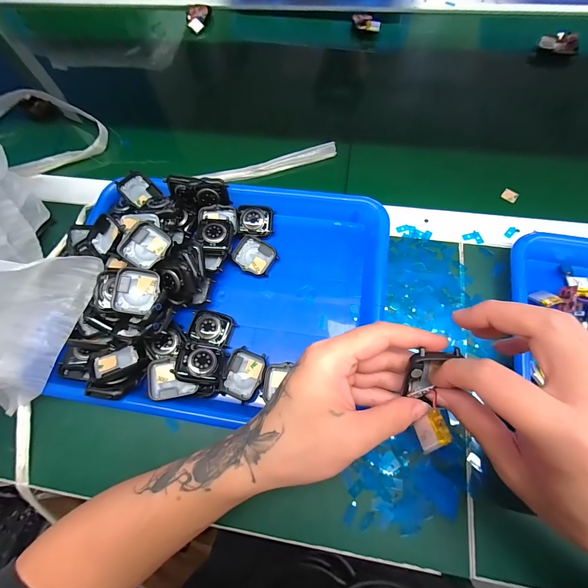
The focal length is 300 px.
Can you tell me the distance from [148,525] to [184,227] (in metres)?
0.27

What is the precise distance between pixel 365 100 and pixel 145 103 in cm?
160.9

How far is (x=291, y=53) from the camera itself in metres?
2.17

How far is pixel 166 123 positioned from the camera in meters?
2.13

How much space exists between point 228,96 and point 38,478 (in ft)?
8.51

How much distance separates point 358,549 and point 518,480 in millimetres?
152

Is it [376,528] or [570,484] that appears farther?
[376,528]

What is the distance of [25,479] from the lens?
0.28 m

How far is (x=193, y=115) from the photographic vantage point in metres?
2.25

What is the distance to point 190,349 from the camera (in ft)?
0.93

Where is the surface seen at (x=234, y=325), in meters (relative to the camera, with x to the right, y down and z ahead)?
(-0.062, 0.033, 0.311)

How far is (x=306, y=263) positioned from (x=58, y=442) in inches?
12.04

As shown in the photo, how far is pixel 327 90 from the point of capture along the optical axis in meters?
1.01

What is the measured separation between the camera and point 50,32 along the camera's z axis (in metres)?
0.65

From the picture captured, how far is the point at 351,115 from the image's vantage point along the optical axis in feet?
3.50

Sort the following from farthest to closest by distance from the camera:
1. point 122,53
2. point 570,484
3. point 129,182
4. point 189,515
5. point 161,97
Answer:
point 161,97, point 122,53, point 129,182, point 189,515, point 570,484

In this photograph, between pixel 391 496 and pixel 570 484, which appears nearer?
pixel 570 484

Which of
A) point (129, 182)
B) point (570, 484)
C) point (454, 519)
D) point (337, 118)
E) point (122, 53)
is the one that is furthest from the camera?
point (337, 118)

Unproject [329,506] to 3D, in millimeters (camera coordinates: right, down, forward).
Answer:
(30, 179, 256)

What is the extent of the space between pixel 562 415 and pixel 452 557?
0.615 feet

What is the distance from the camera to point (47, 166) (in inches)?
15.74

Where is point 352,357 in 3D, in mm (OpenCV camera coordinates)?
(36, 38, 184)

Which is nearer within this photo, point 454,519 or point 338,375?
point 338,375
